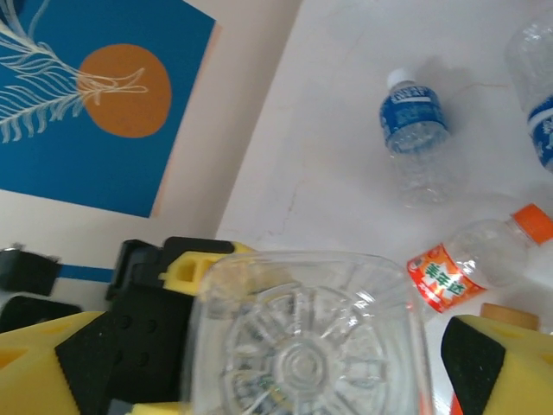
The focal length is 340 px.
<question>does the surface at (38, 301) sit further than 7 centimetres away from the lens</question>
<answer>yes</answer>
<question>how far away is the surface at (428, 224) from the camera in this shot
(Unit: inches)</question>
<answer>It's roughly 14.4 inches from the lens.</answer>
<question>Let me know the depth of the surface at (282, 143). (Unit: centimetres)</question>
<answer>It's about 60.5 centimetres away.</answer>
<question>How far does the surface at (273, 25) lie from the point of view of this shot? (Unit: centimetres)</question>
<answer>Estimated at 70.5 centimetres.</answer>
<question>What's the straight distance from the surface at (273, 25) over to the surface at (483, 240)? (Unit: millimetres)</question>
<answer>I get 614 millimetres.</answer>
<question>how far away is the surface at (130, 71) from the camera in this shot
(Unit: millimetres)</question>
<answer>Its depth is about 592 millimetres.</answer>
